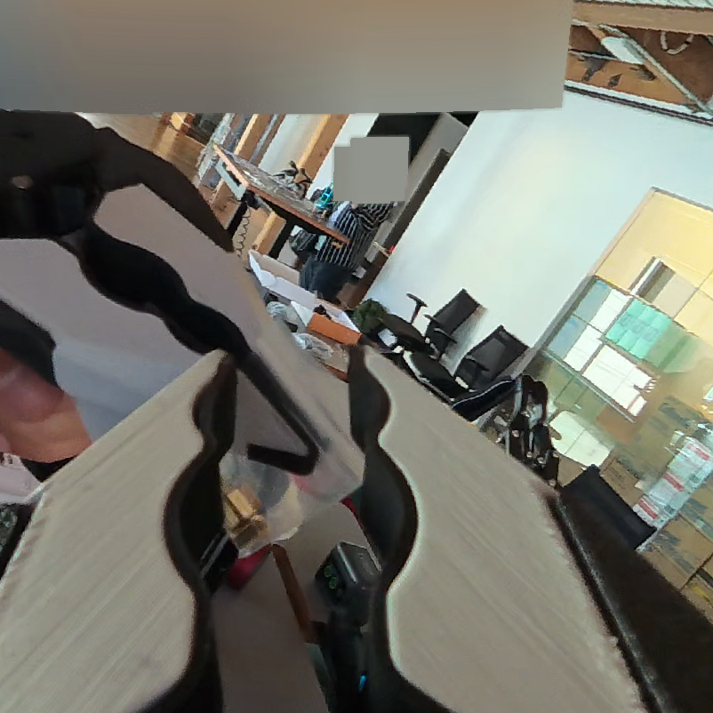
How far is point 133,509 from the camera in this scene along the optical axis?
89mm

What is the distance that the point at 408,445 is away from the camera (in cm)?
10.5

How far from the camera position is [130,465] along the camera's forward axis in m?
0.10

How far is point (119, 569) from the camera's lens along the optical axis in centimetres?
7.9

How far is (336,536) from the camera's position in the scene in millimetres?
938

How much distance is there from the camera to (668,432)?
4.77m
